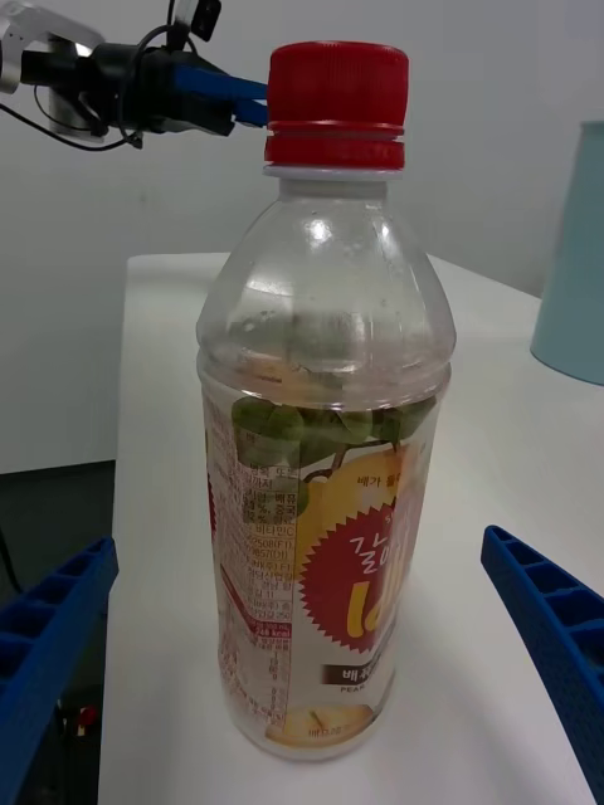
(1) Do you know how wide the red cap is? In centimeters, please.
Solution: 3.0 centimeters
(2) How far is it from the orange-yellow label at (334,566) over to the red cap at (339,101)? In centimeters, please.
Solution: 10.8 centimeters
